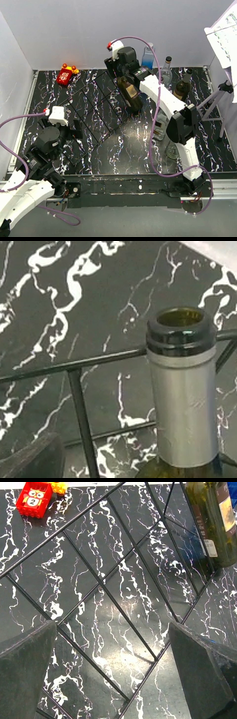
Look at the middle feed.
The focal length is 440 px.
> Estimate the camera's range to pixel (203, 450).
I'd estimate 19 centimetres.
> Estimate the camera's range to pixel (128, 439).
I'd estimate 39 centimetres.
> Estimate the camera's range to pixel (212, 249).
I'd estimate 45 centimetres.
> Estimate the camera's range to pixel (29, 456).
I'd estimate 12 centimetres.
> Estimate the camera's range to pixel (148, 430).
I'd estimate 39 centimetres.
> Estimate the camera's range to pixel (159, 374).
I'd estimate 18 centimetres.
